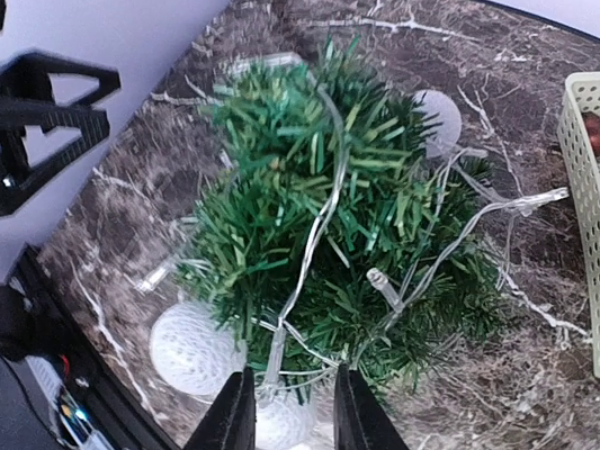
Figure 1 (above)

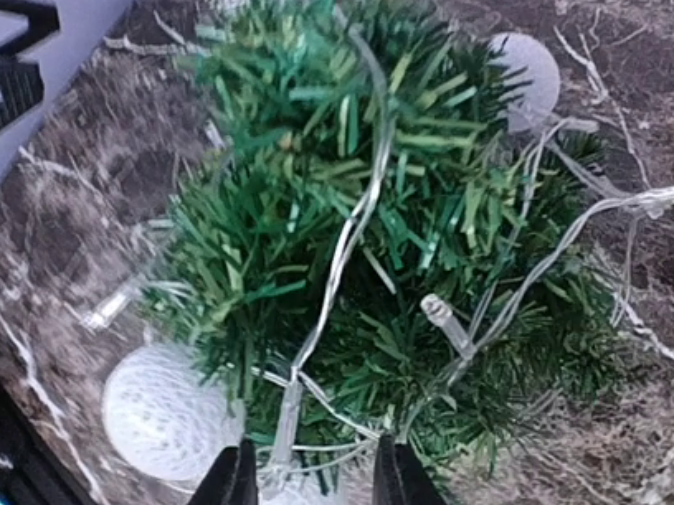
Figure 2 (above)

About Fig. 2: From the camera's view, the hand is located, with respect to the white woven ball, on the right.
